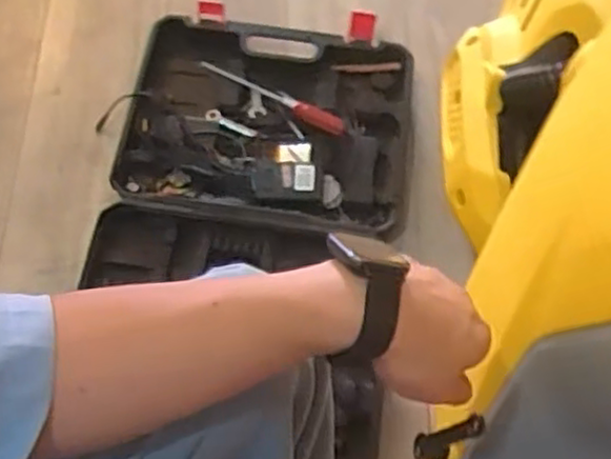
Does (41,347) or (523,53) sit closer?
(41,347)

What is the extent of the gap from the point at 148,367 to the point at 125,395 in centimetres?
1.9

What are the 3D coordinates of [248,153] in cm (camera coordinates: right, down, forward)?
(-8.4, -11.2, 109.4)

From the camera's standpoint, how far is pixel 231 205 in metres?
1.063

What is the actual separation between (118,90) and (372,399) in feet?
1.987

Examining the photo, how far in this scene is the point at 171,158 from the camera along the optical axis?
108.1 centimetres

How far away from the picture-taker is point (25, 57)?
1.178 m

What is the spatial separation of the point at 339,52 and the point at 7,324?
0.881 metres

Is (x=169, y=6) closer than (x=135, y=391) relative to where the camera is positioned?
No

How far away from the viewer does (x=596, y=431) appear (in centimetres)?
61.5

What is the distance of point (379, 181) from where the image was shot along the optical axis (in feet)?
3.783

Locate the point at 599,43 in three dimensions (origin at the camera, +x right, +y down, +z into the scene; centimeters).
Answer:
(24.9, -15.7, 64.0)

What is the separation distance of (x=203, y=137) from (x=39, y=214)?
269mm

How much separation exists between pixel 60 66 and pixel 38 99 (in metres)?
0.063

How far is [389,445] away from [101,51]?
73.2 centimetres

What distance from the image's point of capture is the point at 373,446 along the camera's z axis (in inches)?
37.54

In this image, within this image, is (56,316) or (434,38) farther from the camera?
(434,38)

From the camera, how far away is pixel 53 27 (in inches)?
46.83

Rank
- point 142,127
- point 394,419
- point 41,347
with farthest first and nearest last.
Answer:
point 142,127 > point 394,419 > point 41,347

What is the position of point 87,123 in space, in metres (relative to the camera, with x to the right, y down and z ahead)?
(-0.332, -0.161, 1.126)

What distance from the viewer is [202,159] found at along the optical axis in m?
1.088

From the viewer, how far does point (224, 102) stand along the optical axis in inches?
44.92

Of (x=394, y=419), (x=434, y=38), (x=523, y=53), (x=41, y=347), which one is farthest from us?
(x=434, y=38)
